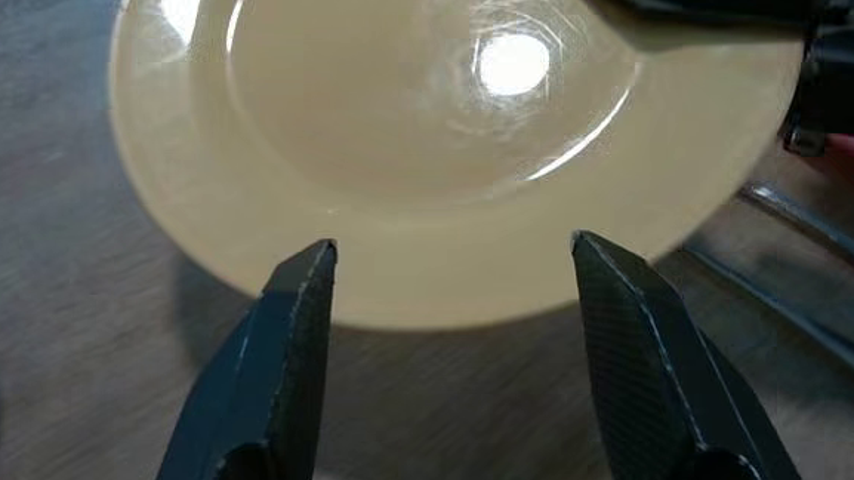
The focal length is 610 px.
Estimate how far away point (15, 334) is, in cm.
23.5
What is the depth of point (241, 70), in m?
0.201
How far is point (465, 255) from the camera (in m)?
0.161
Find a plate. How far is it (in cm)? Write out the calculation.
Pixel: (363, 58)
Opposite edges: (111, 77), (795, 77)
Span in pixels = 795 - 111 = 684 px
Actual span: about 20.0 cm
Depth = focal length * actual span / span in pixels = 610 * 20.0 / 684 = 17.8 cm
